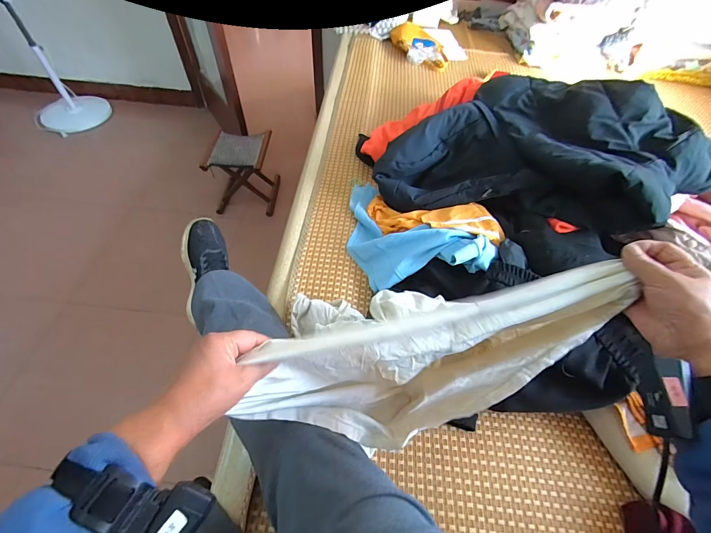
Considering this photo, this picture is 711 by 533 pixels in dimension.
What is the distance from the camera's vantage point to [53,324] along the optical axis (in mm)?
1325

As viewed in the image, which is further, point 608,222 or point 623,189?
point 608,222

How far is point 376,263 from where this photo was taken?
2.558 ft

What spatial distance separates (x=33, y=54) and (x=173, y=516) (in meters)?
2.83

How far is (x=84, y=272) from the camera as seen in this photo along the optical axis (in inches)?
58.02

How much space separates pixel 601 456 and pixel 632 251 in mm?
405

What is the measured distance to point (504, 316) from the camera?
375 mm

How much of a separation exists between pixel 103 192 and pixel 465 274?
210.5 centimetres

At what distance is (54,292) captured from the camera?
1.37m

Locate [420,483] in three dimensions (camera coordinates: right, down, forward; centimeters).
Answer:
(10.7, 35.6, 55.0)

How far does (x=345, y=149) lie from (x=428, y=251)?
509 mm

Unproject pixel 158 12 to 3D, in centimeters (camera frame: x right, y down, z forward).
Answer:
(-118.6, -153.0, 201.6)

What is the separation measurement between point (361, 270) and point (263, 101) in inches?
83.13

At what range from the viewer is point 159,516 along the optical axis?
0.25 metres

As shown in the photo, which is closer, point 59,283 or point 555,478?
point 555,478

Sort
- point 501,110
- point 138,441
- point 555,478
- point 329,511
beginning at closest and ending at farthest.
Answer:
point 138,441 → point 329,511 → point 555,478 → point 501,110

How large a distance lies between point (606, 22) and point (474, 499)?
1792 millimetres

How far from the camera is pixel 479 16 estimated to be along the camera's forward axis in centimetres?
169.0

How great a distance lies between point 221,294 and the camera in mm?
682

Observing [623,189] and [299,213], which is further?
[299,213]

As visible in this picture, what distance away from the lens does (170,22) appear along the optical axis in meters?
1.97

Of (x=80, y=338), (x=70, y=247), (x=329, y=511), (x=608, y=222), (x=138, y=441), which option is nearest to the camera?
(x=138, y=441)

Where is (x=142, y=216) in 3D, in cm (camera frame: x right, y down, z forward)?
(-112.2, -26.3, 176.7)
